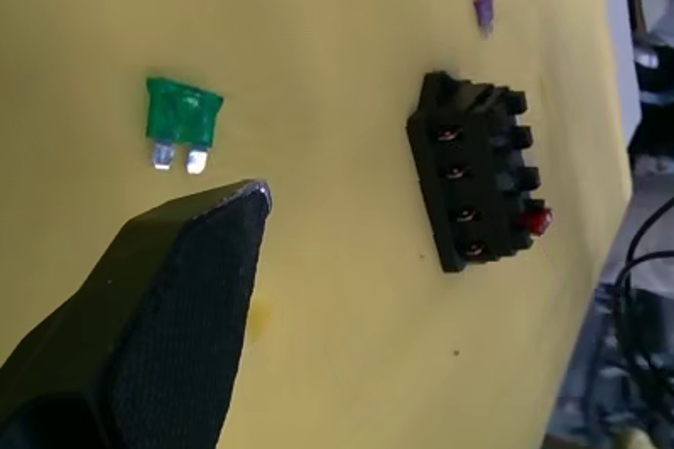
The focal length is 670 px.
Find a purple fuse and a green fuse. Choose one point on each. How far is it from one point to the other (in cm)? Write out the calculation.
Purple fuse: at (483, 12), depth ≈ 31.1 cm
Green fuse: at (179, 115), depth ≈ 14.3 cm
Difference across the image ≈ 9.6 cm
Depth difference = 31.1 - 14.3 = 16.8 cm
Straight-line distance = √(difference across the image² + depth difference²) = √(9.6² + 16.8²) = 19.3 cm
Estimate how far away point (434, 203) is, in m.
0.246
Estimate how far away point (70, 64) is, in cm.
12.7
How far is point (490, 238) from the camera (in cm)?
25.3
